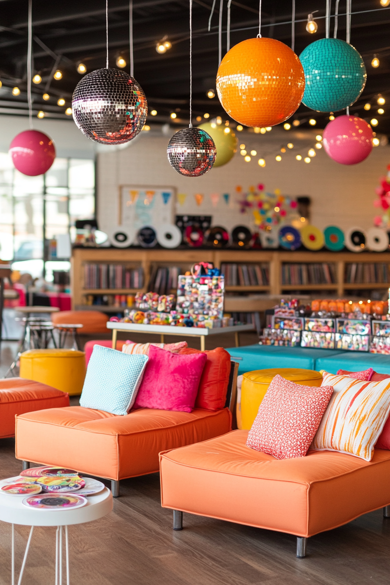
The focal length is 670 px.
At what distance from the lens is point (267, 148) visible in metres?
13.1

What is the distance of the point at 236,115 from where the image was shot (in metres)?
3.69

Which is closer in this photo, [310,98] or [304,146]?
[310,98]

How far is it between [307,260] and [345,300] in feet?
19.1

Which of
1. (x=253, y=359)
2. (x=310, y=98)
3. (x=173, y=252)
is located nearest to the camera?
(x=310, y=98)

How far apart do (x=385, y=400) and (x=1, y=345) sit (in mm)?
8234

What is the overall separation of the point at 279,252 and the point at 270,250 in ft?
0.57

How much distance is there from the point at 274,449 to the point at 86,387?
5.27ft

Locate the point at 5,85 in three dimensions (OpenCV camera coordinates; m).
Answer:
(-2.60, -2.85, 9.28)

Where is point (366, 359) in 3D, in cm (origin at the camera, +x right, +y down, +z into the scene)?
(139, 54, 546)

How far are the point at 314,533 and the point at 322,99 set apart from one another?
284 cm

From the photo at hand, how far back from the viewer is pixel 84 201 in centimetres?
1310

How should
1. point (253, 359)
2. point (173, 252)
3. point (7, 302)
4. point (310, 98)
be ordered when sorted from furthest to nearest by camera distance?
point (7, 302), point (173, 252), point (253, 359), point (310, 98)

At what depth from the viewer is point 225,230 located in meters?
12.6

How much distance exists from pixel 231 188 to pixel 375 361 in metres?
8.14

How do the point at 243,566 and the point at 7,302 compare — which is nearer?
the point at 243,566

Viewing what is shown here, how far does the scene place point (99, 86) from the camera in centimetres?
368

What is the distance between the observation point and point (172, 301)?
6.76 meters

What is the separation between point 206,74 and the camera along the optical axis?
9.04m

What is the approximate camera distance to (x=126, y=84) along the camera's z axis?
3719 mm

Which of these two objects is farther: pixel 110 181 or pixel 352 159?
pixel 110 181

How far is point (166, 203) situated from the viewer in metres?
12.8

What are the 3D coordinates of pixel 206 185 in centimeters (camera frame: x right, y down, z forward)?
(23, -205, 1291)
